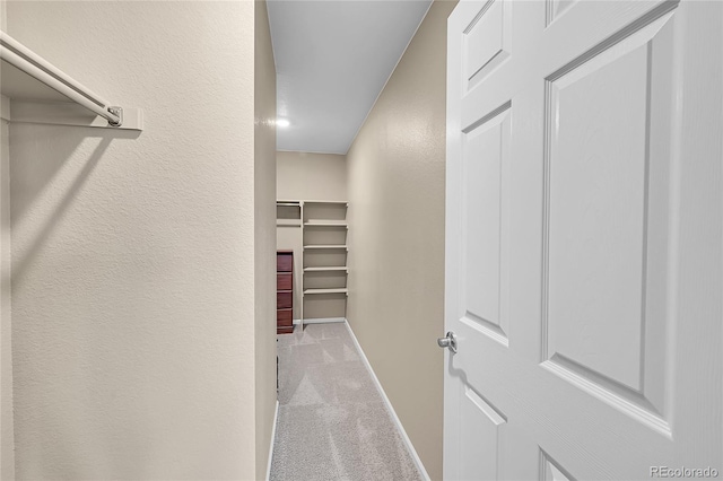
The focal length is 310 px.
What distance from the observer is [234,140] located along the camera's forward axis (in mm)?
1088

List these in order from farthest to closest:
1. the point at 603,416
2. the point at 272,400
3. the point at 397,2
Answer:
1. the point at 272,400
2. the point at 397,2
3. the point at 603,416

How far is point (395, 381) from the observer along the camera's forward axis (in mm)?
2201

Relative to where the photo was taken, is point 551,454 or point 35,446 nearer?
point 551,454

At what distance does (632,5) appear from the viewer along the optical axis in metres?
0.48

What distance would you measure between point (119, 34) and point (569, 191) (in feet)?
4.56

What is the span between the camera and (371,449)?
190cm

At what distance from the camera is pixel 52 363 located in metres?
1.01

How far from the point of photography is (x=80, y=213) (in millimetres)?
1016

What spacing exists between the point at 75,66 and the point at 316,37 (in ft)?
4.38

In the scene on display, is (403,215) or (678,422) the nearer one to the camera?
(678,422)

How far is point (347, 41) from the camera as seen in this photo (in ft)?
6.48

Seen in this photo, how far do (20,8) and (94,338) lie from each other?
42.1 inches

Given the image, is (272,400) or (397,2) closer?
(397,2)

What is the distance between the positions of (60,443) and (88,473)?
137mm

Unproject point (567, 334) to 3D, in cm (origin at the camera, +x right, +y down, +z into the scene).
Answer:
(40, 18, 60)

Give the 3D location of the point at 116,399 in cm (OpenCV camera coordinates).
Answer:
(-82, 53, 105)

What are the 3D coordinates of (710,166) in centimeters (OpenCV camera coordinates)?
(44, -9, 39)

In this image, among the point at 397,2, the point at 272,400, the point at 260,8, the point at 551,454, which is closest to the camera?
the point at 551,454

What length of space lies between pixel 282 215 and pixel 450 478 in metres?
3.96

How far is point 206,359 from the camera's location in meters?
1.08

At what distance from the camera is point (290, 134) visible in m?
3.77

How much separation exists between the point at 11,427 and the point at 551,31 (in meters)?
1.85
